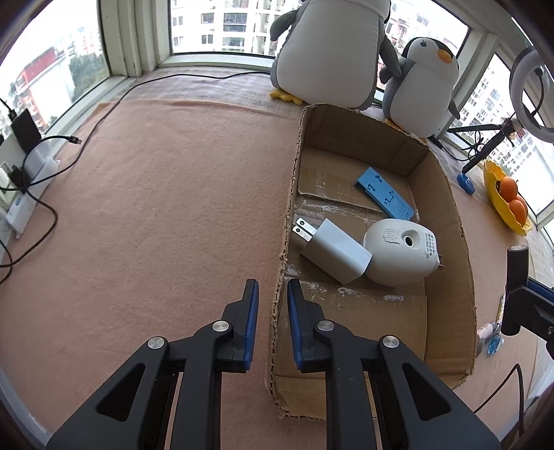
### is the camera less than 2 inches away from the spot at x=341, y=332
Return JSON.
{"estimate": false}

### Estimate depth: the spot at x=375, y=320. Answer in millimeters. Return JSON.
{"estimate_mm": 156}

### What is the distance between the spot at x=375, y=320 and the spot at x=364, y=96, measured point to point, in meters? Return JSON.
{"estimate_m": 0.324}

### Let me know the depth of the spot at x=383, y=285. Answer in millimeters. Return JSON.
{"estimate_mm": 171}

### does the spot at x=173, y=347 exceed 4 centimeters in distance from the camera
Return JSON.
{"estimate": true}

